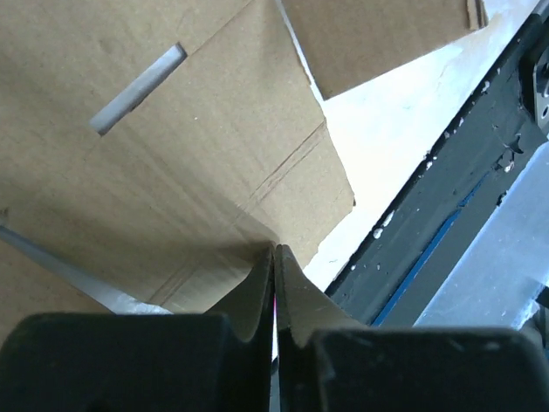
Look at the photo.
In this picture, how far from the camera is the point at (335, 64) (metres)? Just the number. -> 0.104
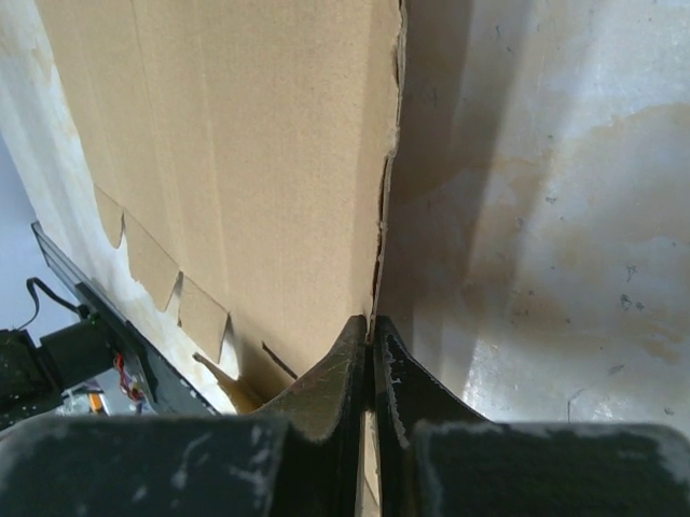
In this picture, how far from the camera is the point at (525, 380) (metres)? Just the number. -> 0.124
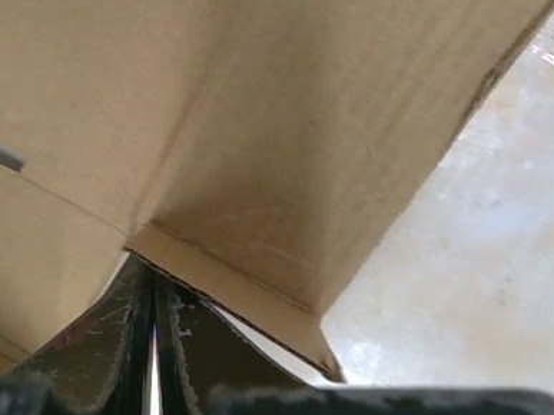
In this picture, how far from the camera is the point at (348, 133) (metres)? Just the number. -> 0.130
